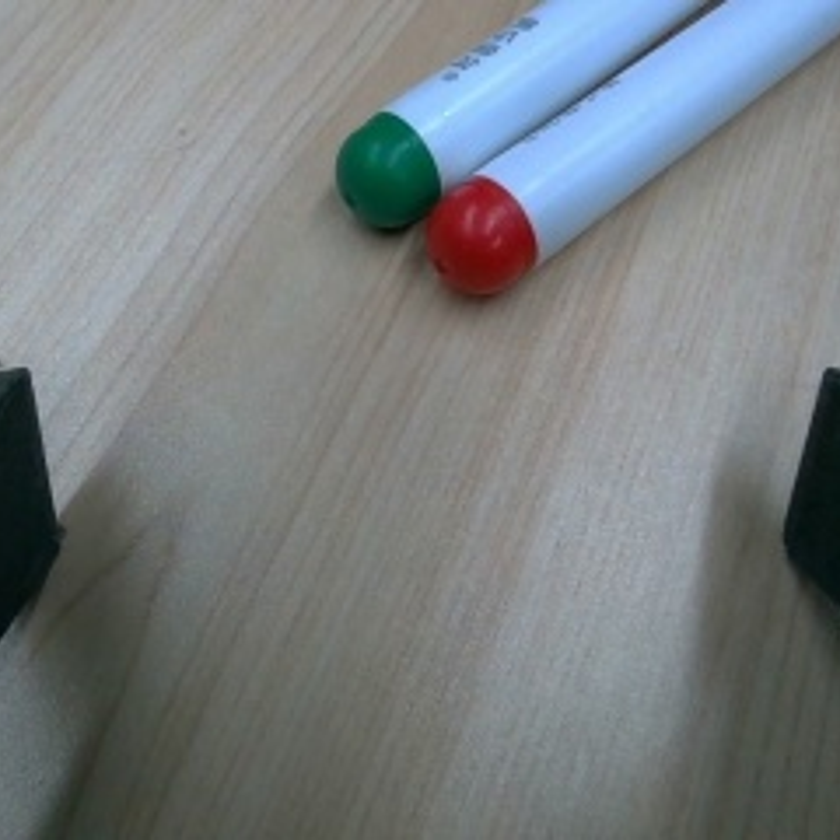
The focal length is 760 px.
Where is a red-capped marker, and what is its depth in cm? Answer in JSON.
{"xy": [484, 239], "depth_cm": 9.7}
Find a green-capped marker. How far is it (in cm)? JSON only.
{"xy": [386, 169], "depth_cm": 10.2}
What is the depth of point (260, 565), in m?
0.094
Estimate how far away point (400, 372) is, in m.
0.104
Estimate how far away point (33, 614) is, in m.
0.091
